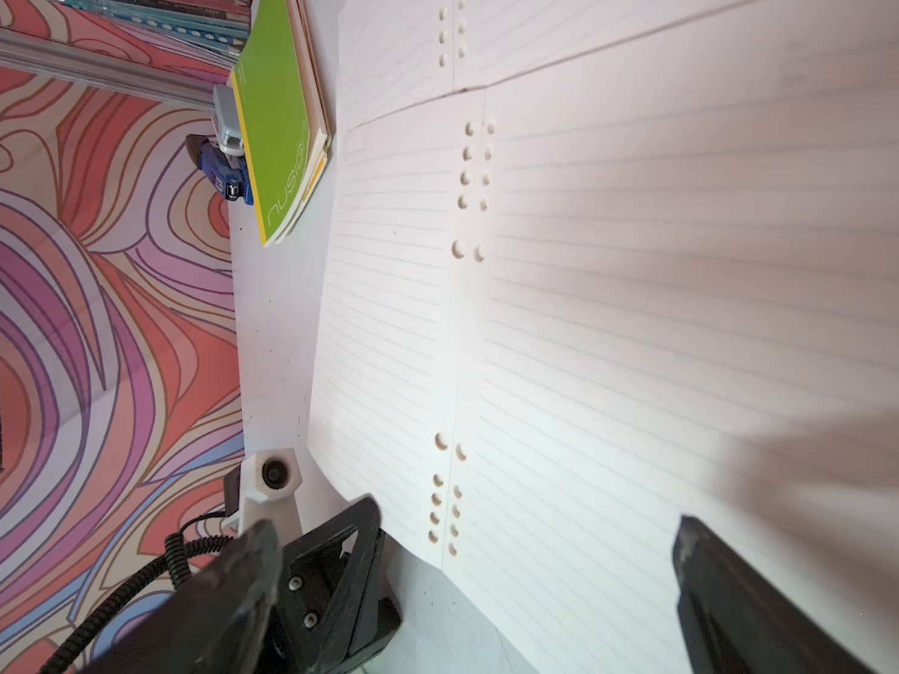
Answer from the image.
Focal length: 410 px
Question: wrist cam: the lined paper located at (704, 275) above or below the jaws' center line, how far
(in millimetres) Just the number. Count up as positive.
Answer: 46

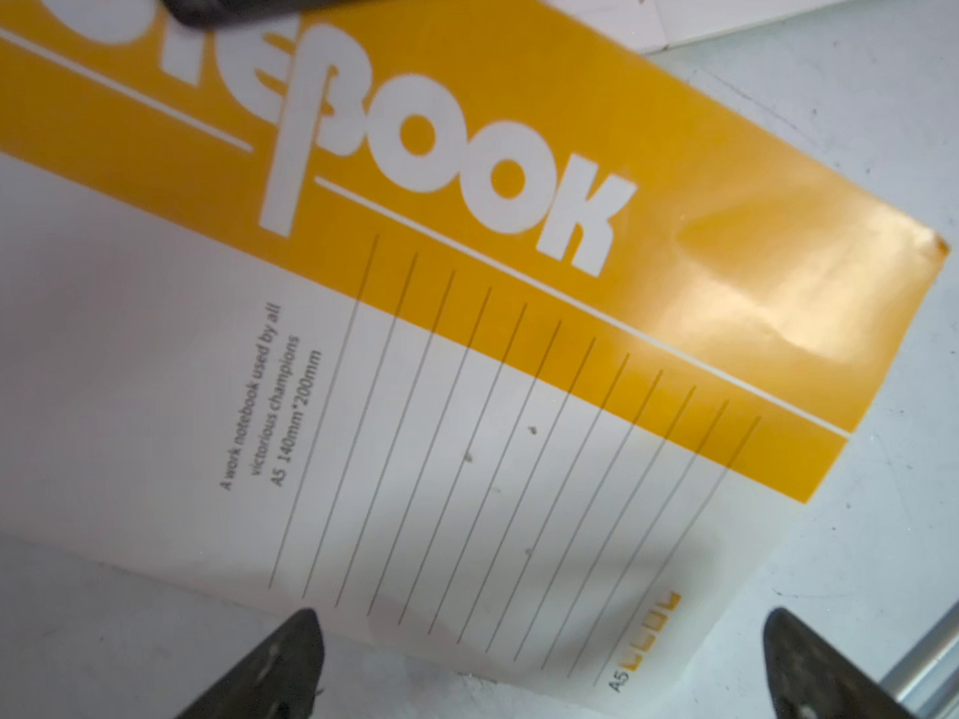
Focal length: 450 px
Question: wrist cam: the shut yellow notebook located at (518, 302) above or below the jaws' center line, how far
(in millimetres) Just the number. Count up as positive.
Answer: 57

